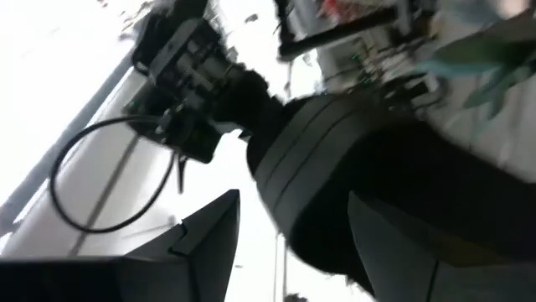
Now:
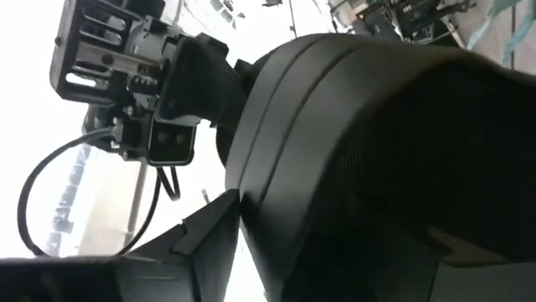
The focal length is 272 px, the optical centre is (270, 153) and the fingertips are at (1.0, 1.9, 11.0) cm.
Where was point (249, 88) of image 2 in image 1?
[289, 118]
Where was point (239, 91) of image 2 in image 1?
[279, 116]
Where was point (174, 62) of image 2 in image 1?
[235, 83]
